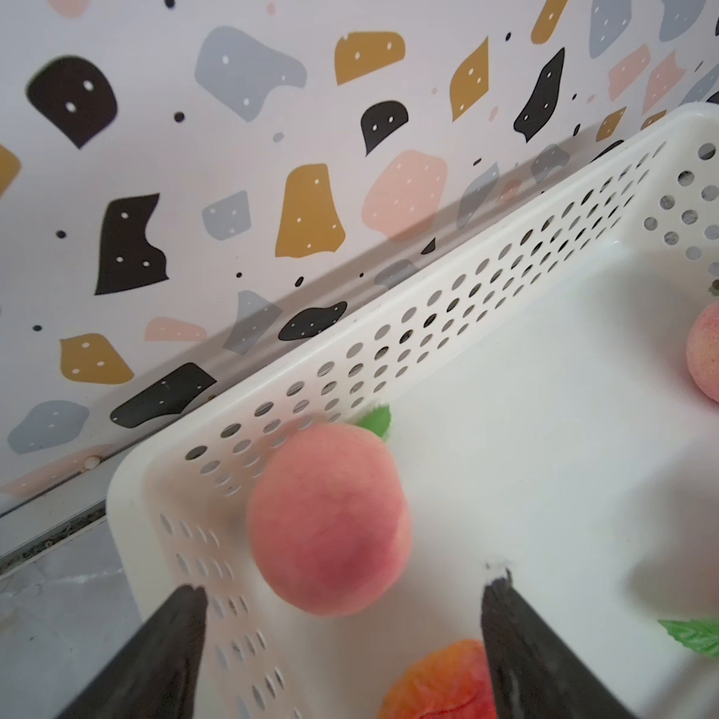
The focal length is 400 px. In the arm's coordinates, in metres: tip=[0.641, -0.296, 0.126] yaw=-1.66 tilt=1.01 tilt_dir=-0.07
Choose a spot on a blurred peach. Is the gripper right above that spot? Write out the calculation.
Blurred peach: pixel (331, 517)
Spot straight below the gripper: (348, 612)
Gap right in the image ≈ -0.005 m
Gap up in the image ≈ 0.028 m
Image right, in the arm's axes = (cos(yaw), sin(yaw)) = (cos(-1.66), sin(-1.66)) = (-0.089, -0.996)
Image up, in the arm's axes = (-sin(yaw), cos(yaw)) = (0.996, -0.089)
Move = gap right · image right + gap up · image up = -0.005 · (-0.089, -0.996) + 0.028 · (0.996, -0.089) = (0.028, 0.002) m
Goal = tip + move = (0.641, -0.296) + (0.028, 0.002) = (0.669, -0.294) m
Length of the move = √(0.028² + 0.002²) = 0.028 m
Lined up (within 0.02 m)? 0.028 ≥ 0.02, so no
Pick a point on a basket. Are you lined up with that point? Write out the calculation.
Basket: pixel (462, 292)
Spot straight below the gripper: (348, 612)
Gap right in the image ≈ 0.056 m
Gap up in the image ≈ 0.126 m
Image right, in the arm's axes = (cos(yaw), sin(yaw)) = (cos(-1.66), sin(-1.66)) = (-0.089, -0.996)
Image up, in the arm's axes = (-sin(yaw), cos(yaw)) = (0.996, -0.089)
Move = gap right · image right + gap up · image up = 0.056 · (-0.089, -0.996) + 0.126 · (0.996, -0.089) = (0.121, -0.067) m
Goal = tip + move = (0.641, -0.296) + (0.121, -0.067) = (0.762, -0.363) m
Length of the move = √(0.121² + (-0.067)²) = 0.138 m
Lined up (within 0.02 m)? 0.138 ≥ 0.02, so no
